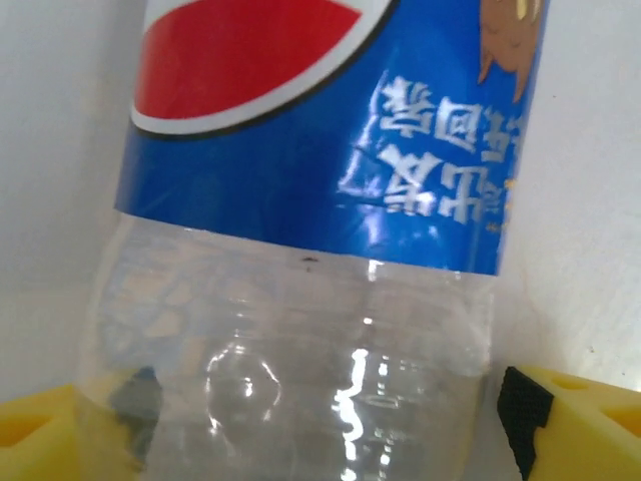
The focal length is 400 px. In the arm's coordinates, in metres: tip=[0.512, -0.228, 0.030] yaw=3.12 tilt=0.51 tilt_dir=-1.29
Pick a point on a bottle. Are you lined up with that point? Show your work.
Bottle: at (307, 295)
Where the gripper would land: (327, 386)
Gap right in the image ≈ -0.004 m
Gap up in the image ≈ 0.021 m
Image right, in the arm's axes = (cos(yaw), sin(yaw)) = (cos(3.12), sin(3.12)) = (-1.000, 0.022)
Image up, in the arm's axes = (-sin(yaw), cos(yaw)) = (-0.022, -1.000)
Move = gap right × image right + gap up × image up = -0.004 × (-1.000, 0.022) + 0.021 × (-0.022, -1.000) = (0.004, -0.021) m
Target = tip + move = (0.512, -0.228) + (0.004, -0.021) = (0.516, -0.249) m
Length of the move = √(0.004² + (-0.021)²) = 0.021 m
Lined up (within 0.02 m)? 0.021 ≥ 0.02, so no
